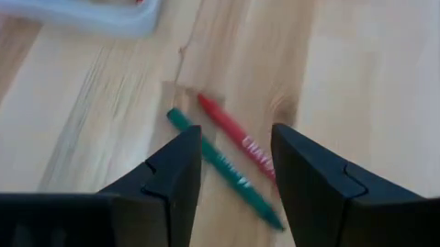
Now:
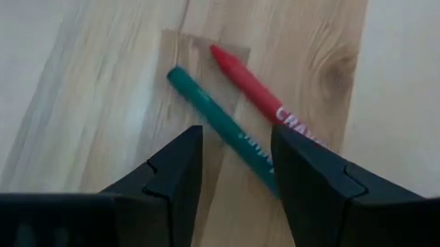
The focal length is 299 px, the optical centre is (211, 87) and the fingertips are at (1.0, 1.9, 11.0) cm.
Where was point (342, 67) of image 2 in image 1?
[288, 111]
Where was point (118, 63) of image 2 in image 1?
[129, 105]
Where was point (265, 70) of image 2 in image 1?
[236, 112]
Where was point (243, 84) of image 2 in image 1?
[221, 122]
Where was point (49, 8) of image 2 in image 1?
[76, 65]
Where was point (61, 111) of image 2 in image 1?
[84, 142]
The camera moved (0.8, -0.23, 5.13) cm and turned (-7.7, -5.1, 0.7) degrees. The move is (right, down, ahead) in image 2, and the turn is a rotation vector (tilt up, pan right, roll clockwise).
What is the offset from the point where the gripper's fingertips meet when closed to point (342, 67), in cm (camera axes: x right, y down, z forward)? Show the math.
Match in image 1: (288, 111)
Lens distortion: small
Without the rotation = (288, 111) rotated by (7.7, 5.1, -0.7) degrees = (317, 70)
Shift in x = 317 - 342 = -25 px
Pixels from centre = 317 - 211 = 106 px
Depth = (focal length * move right - pixels from centre * move ahead) / shift = (299 * 0.8 - 106 * 5.13) / (-25) = (239.2 - 543.78) / (-25) = -304.58 / (-25) = 12.2 cm
Right of the camera = (x - centre x) * depth / focal length = (342 - 211) * 12.2 / 299 = 5.3 cm
Down from the camera = (y - centre y) * depth / focal length = (67 - 87) * 12.2 / 299 = -0.8 cm
Offset = (right, down, depth) - fingertips = (5.3, -0.8, 12.2) - (1.0, 1.9, 11.0) = (4.3, -2.7, 1.2) cm
If I closed now, would that point be between the fingertips? no
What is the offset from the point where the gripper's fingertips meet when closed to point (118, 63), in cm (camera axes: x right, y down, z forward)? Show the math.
Match in image 1: (129, 105)
Lens distortion: small
Without the rotation = (129, 105) rotated by (7.7, 5.1, -0.7) degrees = (157, 66)
Shift in x = 157 - 118 = 39 px
Pixels from centre = 157 - 211 = -54 px
Depth = (focal length * move right - pixels from centre * move ahead) / shift = (299 * 0.8 - (-54) * 5.13) / 39 = (239.2 - (-277.02)) / 39 = 516.22 / 39 = 13.2 cm
Right of the camera = (x - centre x) * depth / focal length = (118 - 211) * 13.2 / 299 = -4.1 cm
Down from the camera = (y - centre y) * depth / focal length = (63 - 87) * 13.2 / 299 = -1.1 cm
Offset = (right, down, depth) - fingertips = (-4.1, -1.1, 13.2) - (1.0, 1.9, 11.0) = (-5.1, -3.0, 2.2) cm
If I closed now, would that point be between the fingertips? no
